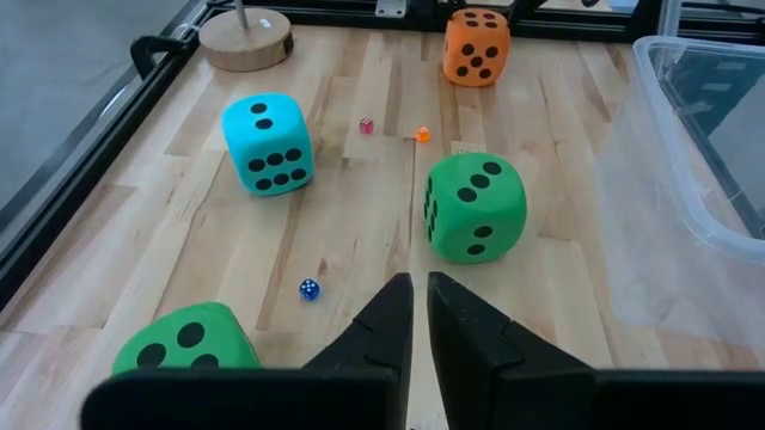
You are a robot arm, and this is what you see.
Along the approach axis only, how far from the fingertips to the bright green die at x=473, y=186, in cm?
around 23.0 centimeters

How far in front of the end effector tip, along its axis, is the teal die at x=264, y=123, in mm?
around 299 millimeters

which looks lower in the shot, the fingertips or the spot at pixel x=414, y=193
the fingertips

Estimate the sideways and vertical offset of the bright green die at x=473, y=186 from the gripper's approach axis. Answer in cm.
right 6.5 centimeters and down 3.4 centimeters

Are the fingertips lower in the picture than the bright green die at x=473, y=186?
yes

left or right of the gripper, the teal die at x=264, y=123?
left

